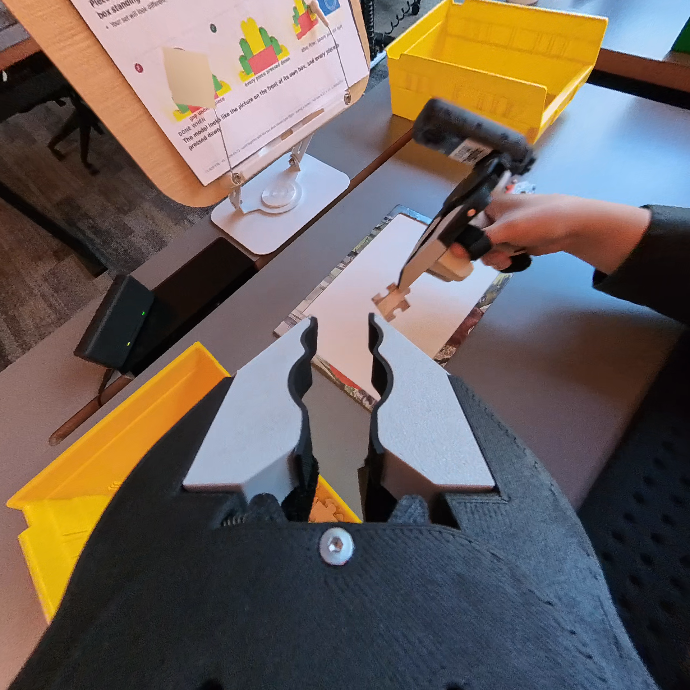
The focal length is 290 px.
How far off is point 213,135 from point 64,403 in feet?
1.346

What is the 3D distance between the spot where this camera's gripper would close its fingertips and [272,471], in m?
0.097

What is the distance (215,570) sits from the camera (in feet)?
0.155

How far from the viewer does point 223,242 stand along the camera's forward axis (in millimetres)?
499

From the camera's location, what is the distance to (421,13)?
7.246 ft

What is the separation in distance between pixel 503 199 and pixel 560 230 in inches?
2.46

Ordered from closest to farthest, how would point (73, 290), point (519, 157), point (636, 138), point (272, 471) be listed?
point (272, 471)
point (519, 157)
point (636, 138)
point (73, 290)

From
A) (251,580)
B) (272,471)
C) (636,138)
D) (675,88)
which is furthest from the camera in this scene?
(675,88)

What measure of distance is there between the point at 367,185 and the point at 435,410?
529 millimetres

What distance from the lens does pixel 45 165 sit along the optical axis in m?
1.968

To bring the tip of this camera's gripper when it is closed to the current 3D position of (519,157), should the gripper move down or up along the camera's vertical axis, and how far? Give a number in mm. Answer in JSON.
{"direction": "up", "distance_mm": 174}

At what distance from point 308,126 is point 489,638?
465 mm

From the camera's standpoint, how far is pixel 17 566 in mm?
329

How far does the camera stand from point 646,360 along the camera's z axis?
342 millimetres

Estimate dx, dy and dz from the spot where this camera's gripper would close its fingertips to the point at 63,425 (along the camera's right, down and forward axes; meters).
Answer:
(-0.381, 0.124, 0.241)

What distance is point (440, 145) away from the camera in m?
0.302

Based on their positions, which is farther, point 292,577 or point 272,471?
point 272,471

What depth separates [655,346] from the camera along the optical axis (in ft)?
1.137

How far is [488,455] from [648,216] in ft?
1.222

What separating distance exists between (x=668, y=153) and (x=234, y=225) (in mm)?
721

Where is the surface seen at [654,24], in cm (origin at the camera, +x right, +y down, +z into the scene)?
(61.8, -63.9, 57.8)

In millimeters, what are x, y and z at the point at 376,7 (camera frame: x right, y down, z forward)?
(260, -2756, 2363)

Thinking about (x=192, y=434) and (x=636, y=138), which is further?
(x=636, y=138)

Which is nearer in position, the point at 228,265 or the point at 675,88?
the point at 228,265

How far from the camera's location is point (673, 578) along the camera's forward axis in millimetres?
248

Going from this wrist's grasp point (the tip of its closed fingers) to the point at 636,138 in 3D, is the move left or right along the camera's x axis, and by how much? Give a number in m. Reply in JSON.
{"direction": "right", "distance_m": 0.490}

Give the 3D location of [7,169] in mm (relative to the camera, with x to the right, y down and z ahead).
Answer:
(-2342, -1216, 2006)
